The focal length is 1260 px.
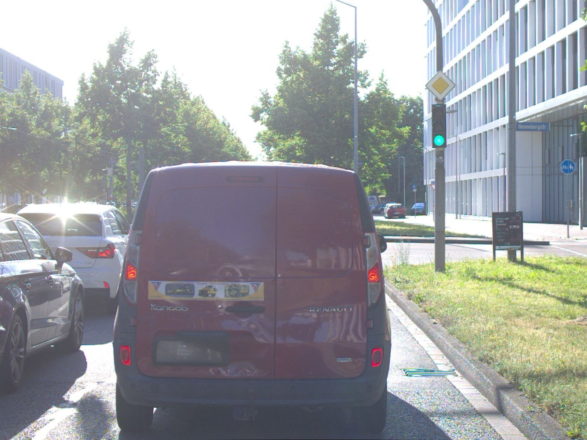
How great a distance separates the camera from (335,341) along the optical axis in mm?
7589

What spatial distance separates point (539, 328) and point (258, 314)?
21.9ft

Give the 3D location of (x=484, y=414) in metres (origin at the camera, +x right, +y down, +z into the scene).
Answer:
(1.41, 1.43, 9.28)

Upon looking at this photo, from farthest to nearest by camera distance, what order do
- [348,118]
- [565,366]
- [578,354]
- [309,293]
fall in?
[348,118], [578,354], [565,366], [309,293]

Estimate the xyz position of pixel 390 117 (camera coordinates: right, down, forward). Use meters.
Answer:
(5.10, -5.36, 66.38)

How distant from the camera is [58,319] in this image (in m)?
10.8

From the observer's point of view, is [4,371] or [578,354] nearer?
[4,371]

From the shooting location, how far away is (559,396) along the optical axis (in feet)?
29.4

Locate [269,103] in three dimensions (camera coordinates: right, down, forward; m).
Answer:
(-1.34, -6.39, 69.43)

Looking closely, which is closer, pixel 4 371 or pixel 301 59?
pixel 4 371

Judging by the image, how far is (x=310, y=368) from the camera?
758 cm

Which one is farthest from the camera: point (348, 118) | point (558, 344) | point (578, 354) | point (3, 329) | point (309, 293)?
point (348, 118)

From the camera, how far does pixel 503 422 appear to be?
8.82 meters

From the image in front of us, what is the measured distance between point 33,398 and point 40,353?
0.73 m

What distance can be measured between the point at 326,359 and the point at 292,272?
56 centimetres

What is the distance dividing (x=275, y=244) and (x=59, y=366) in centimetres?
437

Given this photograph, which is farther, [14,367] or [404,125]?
[404,125]

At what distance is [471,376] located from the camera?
11.3m

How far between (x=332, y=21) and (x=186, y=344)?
203ft

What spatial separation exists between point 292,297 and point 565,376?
329 cm

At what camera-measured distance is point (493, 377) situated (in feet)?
33.7

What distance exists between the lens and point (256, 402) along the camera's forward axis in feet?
24.6

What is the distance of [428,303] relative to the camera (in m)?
17.2
